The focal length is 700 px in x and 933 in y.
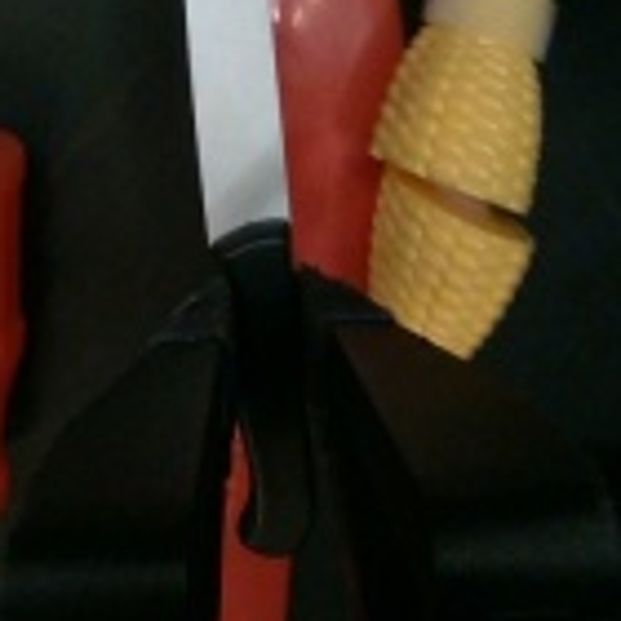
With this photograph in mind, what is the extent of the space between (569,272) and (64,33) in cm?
15.4

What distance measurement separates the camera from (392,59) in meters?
0.18

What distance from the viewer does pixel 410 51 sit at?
17.1 centimetres

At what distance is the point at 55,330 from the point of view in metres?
0.19

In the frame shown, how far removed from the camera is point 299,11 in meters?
0.17

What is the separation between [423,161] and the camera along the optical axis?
0.17m

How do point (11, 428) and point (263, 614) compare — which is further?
point (263, 614)

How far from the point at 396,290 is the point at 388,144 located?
2.7 centimetres

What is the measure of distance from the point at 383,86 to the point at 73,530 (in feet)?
0.44

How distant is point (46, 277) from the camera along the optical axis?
0.18 m

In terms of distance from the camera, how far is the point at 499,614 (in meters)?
0.08

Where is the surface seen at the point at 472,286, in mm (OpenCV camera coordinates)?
(38, -5, 169)

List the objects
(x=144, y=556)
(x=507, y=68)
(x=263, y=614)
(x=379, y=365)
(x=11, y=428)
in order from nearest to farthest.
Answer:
(x=144, y=556) → (x=379, y=365) → (x=507, y=68) → (x=11, y=428) → (x=263, y=614)

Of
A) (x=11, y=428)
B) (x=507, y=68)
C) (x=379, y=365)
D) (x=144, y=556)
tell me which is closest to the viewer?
(x=144, y=556)

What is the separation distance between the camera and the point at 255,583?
0.714ft

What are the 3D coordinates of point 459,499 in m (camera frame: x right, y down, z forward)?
(0.015, 0.015, 0.077)

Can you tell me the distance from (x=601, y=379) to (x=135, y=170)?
0.501ft

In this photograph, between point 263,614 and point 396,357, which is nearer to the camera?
point 396,357

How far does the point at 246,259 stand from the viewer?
0.12 metres

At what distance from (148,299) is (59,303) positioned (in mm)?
24

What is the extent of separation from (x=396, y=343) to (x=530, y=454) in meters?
0.03

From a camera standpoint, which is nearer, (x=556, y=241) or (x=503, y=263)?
(x=503, y=263)

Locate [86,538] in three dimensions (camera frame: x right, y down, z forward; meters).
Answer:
(-0.023, 0.018, 0.071)
